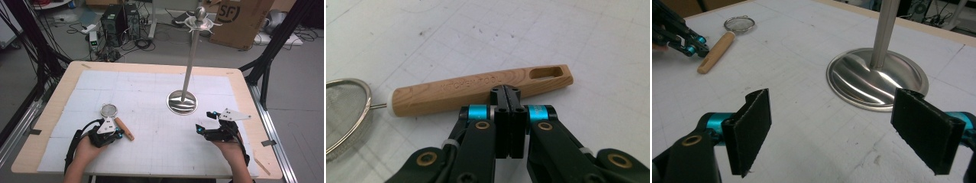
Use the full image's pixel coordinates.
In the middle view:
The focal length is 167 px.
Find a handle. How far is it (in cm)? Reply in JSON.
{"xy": [479, 89], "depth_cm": 9.5}
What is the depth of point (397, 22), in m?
0.18
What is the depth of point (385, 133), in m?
0.12
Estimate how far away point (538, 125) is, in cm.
6.9
